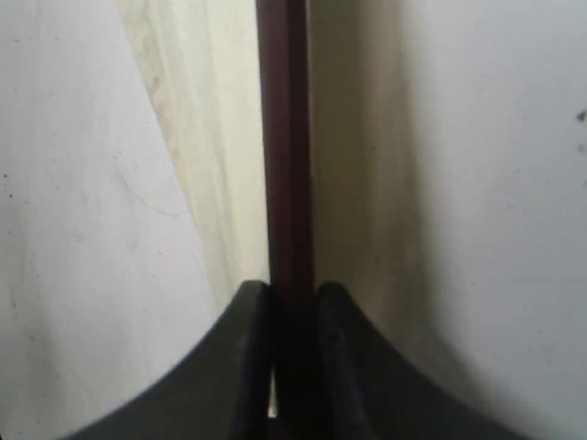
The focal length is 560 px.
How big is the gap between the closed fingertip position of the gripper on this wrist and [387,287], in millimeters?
28

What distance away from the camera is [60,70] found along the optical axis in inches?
10.83

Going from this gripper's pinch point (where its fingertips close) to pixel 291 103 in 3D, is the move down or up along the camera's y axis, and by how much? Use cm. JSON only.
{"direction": "up", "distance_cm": 4.5}

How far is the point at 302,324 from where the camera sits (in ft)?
0.356

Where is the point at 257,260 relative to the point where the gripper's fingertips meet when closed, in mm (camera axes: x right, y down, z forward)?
(-11, -10, 50)

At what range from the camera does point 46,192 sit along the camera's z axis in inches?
12.47

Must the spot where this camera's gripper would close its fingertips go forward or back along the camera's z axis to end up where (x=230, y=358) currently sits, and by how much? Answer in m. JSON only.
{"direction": "back", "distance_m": 0.039}

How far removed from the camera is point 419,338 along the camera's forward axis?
0.432 ft

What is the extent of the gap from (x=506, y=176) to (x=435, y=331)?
0.040 meters

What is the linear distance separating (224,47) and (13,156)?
0.242 m

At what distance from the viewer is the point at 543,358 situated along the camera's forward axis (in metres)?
0.110

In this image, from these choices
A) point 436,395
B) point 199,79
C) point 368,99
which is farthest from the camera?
point 199,79

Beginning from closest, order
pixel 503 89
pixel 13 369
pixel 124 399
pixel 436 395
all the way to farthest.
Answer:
pixel 436 395, pixel 503 89, pixel 124 399, pixel 13 369

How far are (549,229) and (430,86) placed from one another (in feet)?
0.125

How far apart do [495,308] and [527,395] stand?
18 millimetres

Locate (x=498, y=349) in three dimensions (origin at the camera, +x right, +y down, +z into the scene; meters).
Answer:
(0.042, 0.027, 0.117)

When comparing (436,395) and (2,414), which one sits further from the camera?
(2,414)

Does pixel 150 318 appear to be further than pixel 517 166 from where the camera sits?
Yes

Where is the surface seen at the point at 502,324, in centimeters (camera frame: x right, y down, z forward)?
(4.3, 2.1, 11.5)

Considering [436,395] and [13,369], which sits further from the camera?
[13,369]

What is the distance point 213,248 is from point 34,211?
0.637 feet

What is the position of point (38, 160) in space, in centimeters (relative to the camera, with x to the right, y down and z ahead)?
(-14.7, -3.4, 31.9)

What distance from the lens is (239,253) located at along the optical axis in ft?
0.590

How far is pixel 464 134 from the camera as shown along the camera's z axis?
114mm

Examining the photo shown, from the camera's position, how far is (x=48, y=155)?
1.001 ft

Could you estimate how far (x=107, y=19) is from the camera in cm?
22.6
